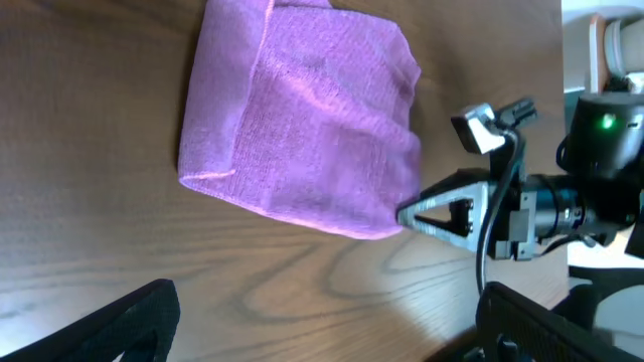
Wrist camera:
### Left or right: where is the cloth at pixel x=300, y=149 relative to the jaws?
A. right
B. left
B

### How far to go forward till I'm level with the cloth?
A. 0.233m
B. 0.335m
A

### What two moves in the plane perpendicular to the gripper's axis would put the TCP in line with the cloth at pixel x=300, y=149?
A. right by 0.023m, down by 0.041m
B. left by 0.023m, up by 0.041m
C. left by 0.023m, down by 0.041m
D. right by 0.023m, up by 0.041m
C

